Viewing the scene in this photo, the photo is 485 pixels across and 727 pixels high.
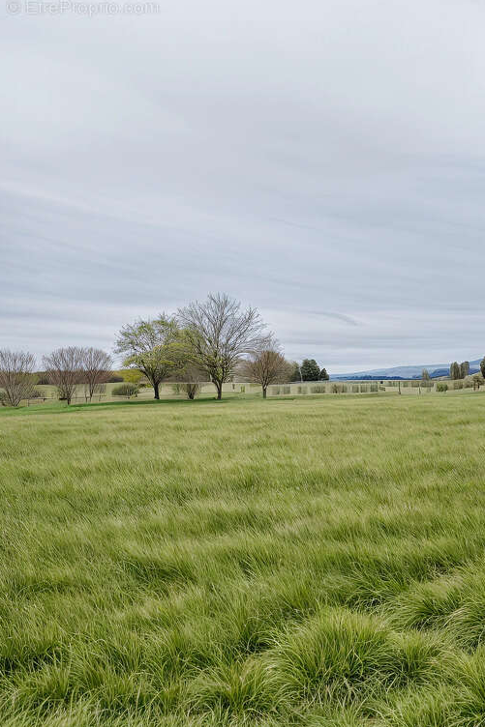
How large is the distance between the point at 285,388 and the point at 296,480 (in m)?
46.3

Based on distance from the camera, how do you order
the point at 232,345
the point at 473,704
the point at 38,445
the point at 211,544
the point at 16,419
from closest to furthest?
the point at 473,704 → the point at 211,544 → the point at 38,445 → the point at 16,419 → the point at 232,345

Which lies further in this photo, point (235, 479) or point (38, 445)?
point (38, 445)

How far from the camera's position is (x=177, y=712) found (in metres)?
1.61

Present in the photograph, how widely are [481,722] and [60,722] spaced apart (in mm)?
1642

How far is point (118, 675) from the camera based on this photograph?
5.92 feet

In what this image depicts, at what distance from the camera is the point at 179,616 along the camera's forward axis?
214cm

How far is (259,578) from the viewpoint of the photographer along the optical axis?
248cm

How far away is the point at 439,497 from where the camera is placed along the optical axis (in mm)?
3891

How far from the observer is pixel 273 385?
5280 cm

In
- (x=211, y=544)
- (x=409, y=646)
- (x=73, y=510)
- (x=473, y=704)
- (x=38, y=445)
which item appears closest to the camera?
(x=473, y=704)

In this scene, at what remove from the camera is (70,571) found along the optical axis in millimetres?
2665

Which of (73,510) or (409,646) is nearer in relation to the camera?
(409,646)

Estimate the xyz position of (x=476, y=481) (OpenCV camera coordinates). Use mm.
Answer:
(2673, 1359, 4311)

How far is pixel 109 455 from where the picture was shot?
20.8 ft

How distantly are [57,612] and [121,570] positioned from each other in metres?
0.53

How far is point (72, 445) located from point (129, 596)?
19.6ft

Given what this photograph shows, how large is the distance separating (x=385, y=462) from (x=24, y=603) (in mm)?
4357

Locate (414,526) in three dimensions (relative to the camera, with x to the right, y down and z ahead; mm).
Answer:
(1449, 1375, 3187)

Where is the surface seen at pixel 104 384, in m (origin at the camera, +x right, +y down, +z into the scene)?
(-19.68, 3.04, 54.55)

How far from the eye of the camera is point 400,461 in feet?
17.5

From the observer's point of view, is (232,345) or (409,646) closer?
(409,646)

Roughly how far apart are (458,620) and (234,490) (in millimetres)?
2727
